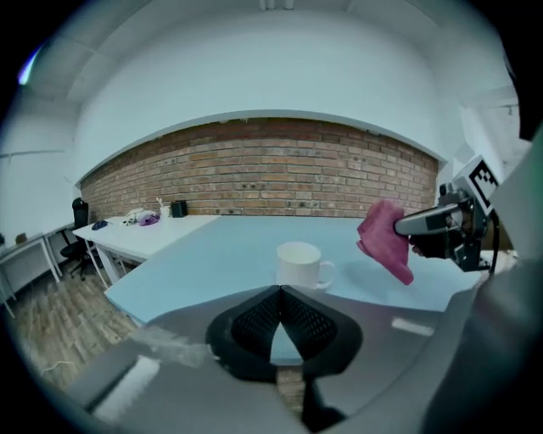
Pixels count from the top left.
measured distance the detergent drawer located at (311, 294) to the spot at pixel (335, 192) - not in frame
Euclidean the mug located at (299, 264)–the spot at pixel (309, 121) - 0.89 m
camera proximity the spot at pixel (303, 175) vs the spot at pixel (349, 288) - the spot at pixel (349, 288)
